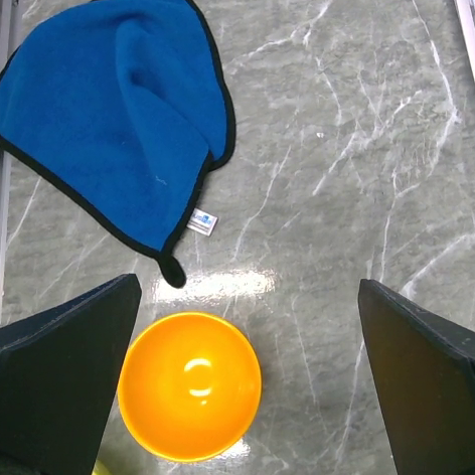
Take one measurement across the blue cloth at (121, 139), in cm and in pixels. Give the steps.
True size ≈ 23.3 cm
Endpoints: (73, 200), (209, 32)
Size in pixels = √((209 − 73)² + (200 − 32)²) = 216 px
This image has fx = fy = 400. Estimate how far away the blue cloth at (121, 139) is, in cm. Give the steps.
Distance = focal length × true size ÷ size in pixels = 400 × 23.3 ÷ 216 = 43.1 cm
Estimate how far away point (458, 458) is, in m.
0.075
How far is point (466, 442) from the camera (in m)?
0.071
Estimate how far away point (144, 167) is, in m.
0.398
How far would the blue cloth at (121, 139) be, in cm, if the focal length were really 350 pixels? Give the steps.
Distance = focal length × true size ÷ size in pixels = 350 × 23.3 ÷ 216 = 37.8 cm
